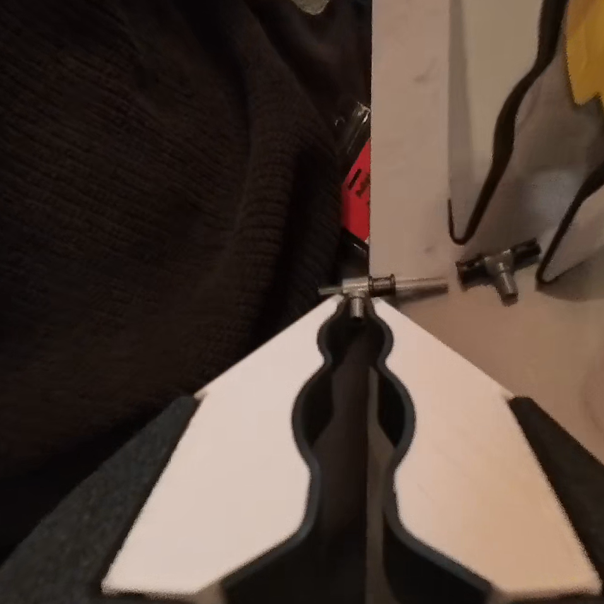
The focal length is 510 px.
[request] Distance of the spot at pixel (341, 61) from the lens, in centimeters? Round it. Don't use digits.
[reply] thirty-three centimetres
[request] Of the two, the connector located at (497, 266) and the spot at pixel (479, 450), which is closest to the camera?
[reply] the spot at pixel (479, 450)
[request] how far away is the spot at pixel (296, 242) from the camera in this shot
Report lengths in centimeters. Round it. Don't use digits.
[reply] twenty-six centimetres
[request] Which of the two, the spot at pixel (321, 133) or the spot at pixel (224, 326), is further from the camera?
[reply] the spot at pixel (321, 133)
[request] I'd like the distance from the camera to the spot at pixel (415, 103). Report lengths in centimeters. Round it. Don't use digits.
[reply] eighteen centimetres
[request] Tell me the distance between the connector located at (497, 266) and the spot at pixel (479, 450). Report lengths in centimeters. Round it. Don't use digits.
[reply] eight centimetres
